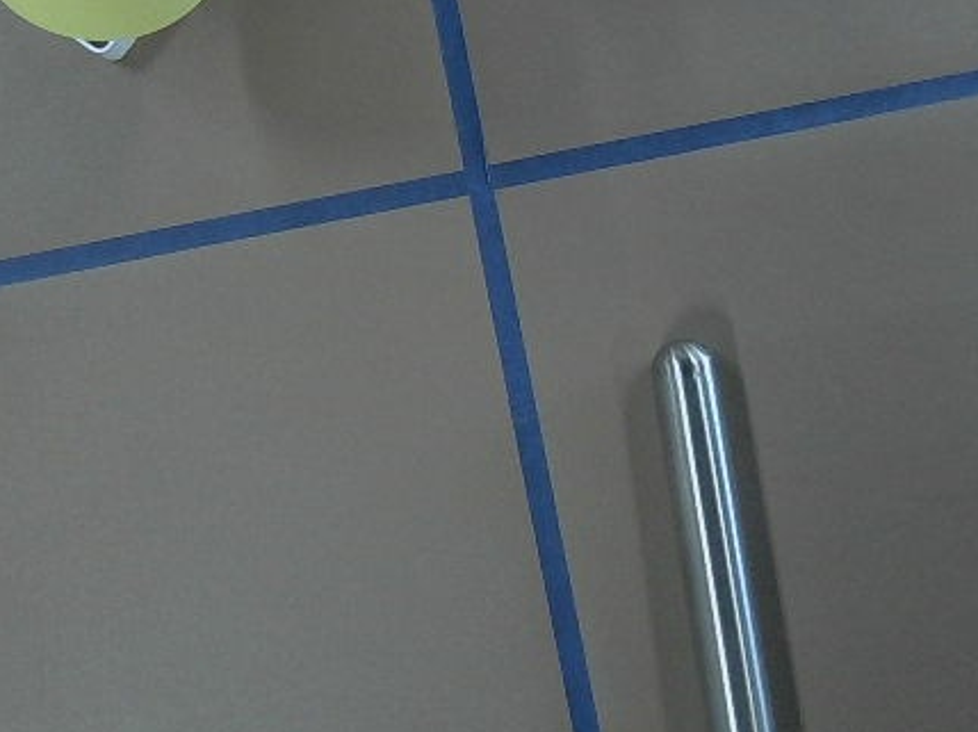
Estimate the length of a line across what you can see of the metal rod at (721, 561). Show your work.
Actual size ≈ 2.1 cm
Edge pixels: (687, 567), (746, 558)
Size in pixels = √((746 − 687)² + (567 − 558)²) = 60 px
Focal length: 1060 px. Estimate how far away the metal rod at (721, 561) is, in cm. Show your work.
Distance from the camera = focal length × actual size / size in pixels = 1060 × 2.1 / 60 = 37.1 cm
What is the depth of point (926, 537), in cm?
40.0
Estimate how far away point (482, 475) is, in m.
0.40
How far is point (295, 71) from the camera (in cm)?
40.6
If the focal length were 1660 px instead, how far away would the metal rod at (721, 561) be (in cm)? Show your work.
Distance from the camera = focal length × actual size / size in pixels = 1660 × 2.1 / 60 = 58.1 cm
